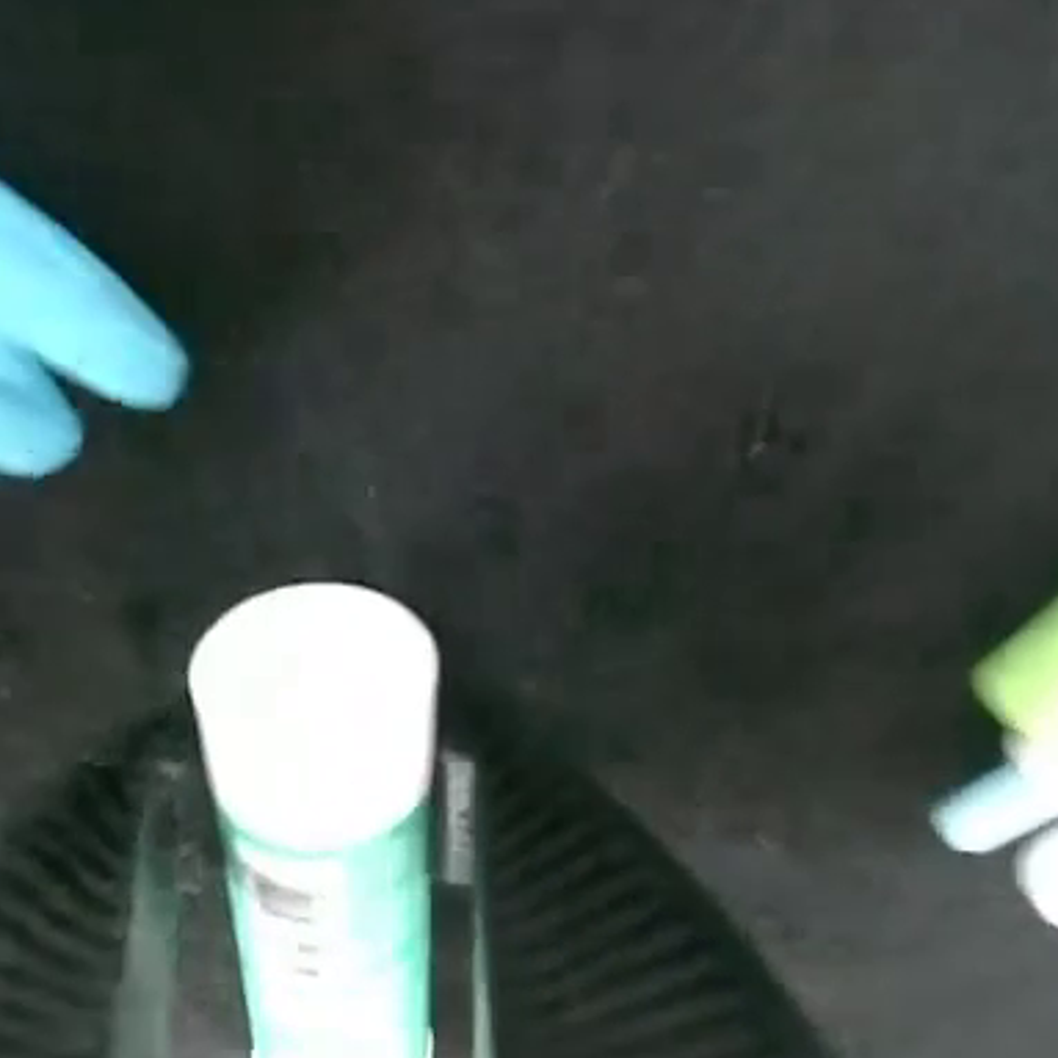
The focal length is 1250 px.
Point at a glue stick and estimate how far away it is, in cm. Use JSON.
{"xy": [310, 675], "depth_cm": 11.3}
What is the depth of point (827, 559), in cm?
10.9
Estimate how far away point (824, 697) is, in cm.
11.8
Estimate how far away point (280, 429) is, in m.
0.11
